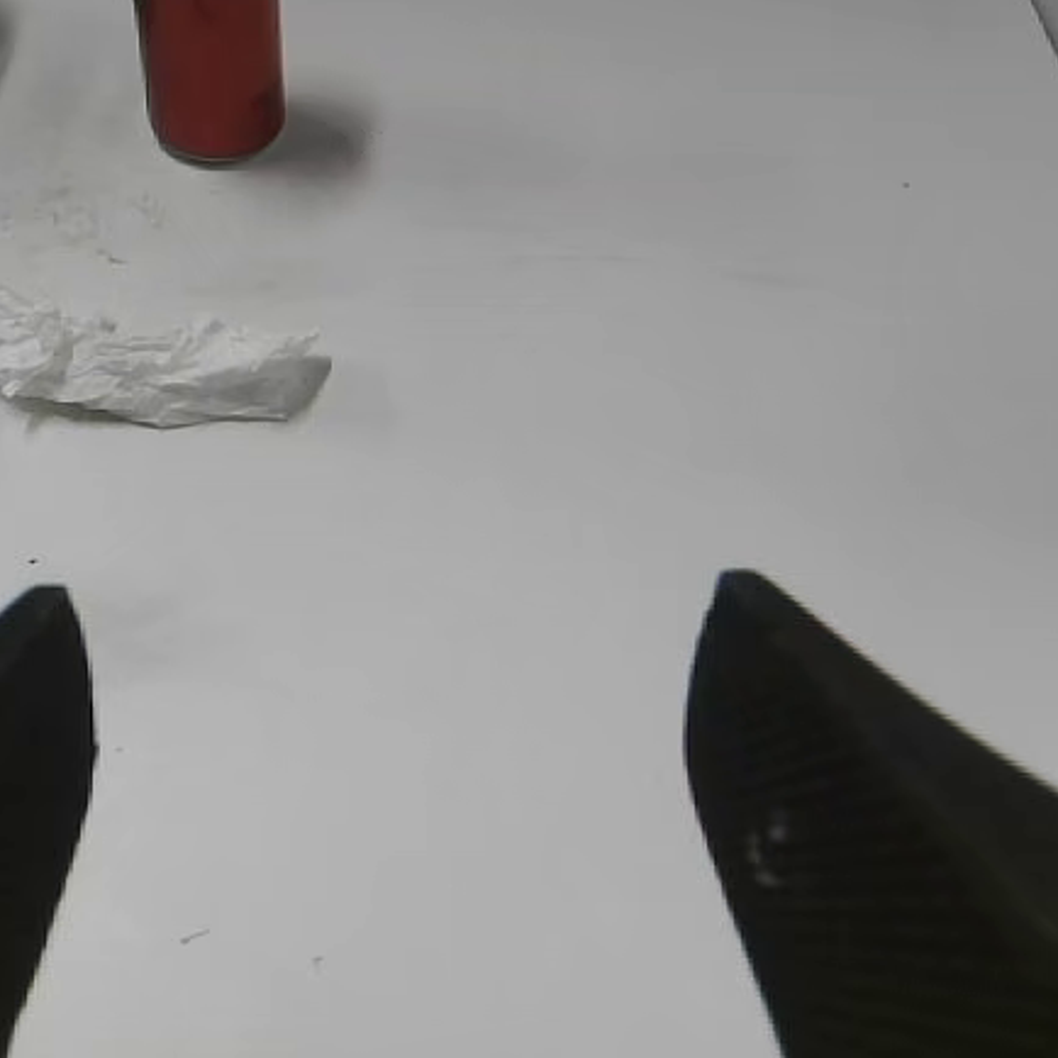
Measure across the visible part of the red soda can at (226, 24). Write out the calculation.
True size ≈ 5.1 cm
Edge pixels: (140, 28), (279, 22)
Size in pixels = √((279 - 140)² + (28 - 22)²) = 139 px
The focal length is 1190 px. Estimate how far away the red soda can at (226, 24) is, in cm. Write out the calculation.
Depth = focal length · true size / size in pixels = 1190 · 5.1 / 139 = 43.7 cm
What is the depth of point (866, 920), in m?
0.084
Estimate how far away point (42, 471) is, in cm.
38.1
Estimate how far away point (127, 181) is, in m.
0.476
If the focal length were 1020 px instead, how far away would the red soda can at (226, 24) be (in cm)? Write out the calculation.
Depth = focal length · true size / size in pixels = 1020 · 5.1 / 139 = 37.4 cm
